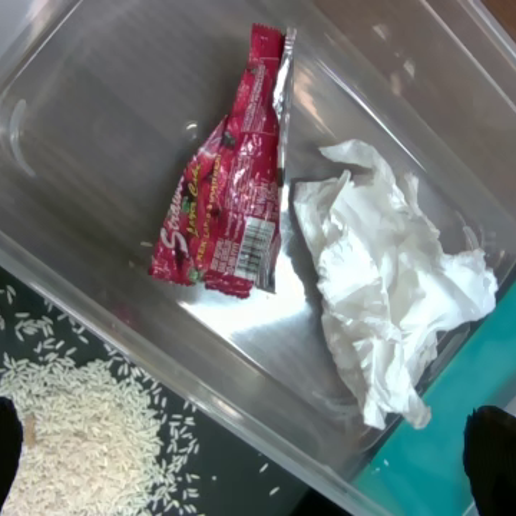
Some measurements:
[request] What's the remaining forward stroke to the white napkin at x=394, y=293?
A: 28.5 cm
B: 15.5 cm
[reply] B
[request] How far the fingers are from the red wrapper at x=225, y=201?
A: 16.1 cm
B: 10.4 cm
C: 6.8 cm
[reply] A
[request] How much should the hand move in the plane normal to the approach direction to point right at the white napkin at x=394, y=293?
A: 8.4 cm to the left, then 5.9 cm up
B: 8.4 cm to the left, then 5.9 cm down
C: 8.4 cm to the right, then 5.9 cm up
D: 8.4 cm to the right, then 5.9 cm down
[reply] D
